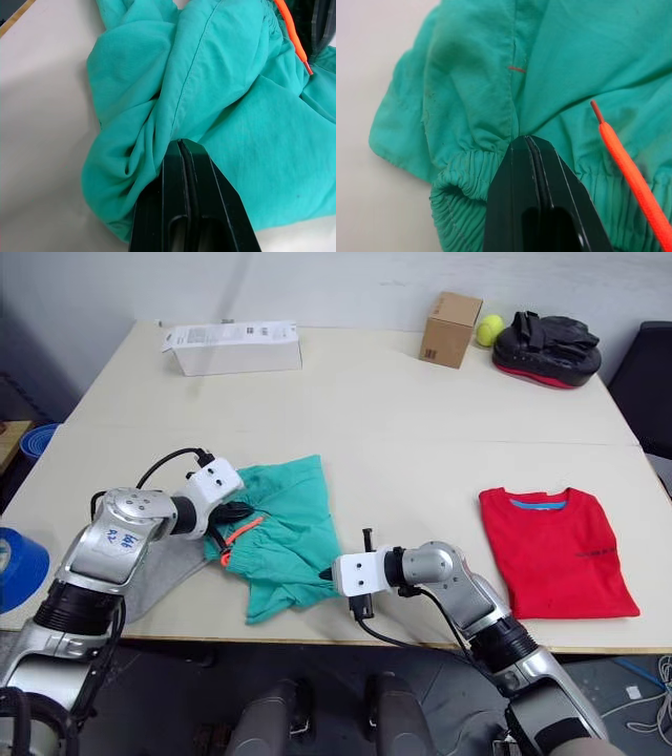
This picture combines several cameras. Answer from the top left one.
Operator: the camera and the cloth at (x=158, y=131) less than 12 cm apart? True or false?
Robot: True.
Operator: Looking at this photo, what's the depth of point (x=302, y=90)? Answer in a sentence.
Robot: Point (x=302, y=90) is at a depth of 12.6 cm.
Operator: Along the viewing direction, how far away is point (x=302, y=126)? Answer in a sentence.
Robot: Point (x=302, y=126) is at a depth of 10.2 cm.
Operator: Find the distance between point (x=109, y=41) and the camera. Answer in a sentence.
Robot: The range from the camera to point (x=109, y=41) is 9.4 cm.
